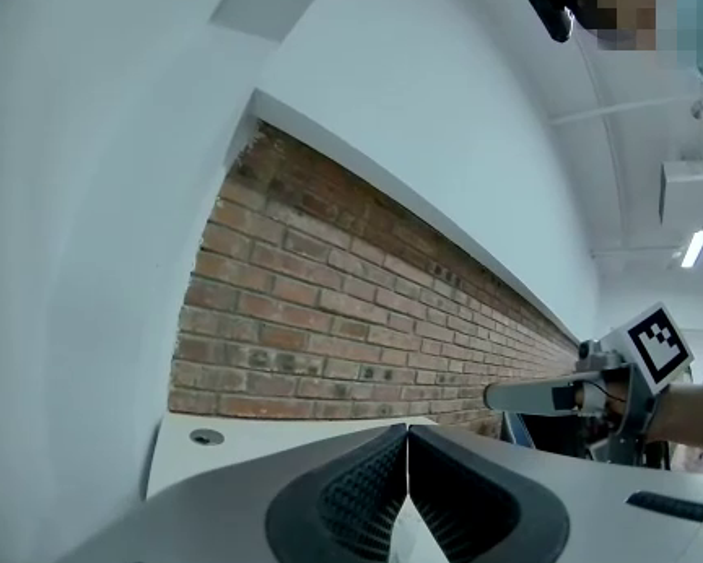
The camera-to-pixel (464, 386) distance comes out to 98.5 centimetres.
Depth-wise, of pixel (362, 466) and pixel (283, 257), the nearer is pixel (362, 466).
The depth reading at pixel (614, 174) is 154.5 centimetres.
